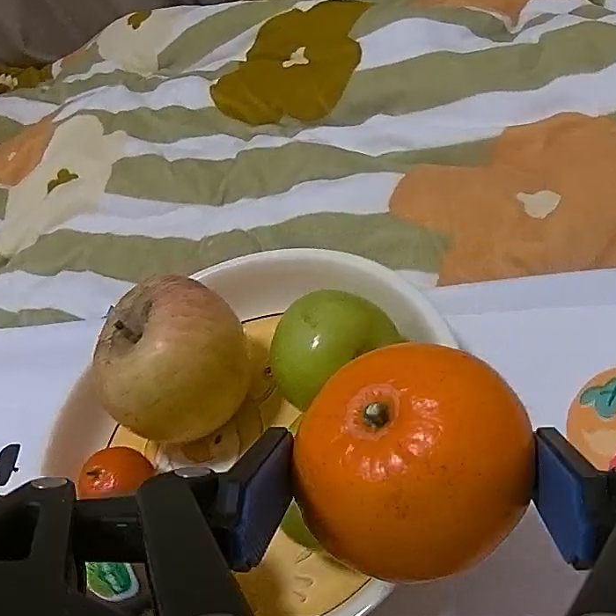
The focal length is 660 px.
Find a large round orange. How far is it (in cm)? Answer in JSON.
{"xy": [414, 449], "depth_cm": 11.9}
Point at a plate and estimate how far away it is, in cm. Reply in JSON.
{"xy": [297, 580], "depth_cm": 23.0}
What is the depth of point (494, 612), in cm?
20.9
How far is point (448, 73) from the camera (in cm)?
72.8
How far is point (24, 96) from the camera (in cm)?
121.2
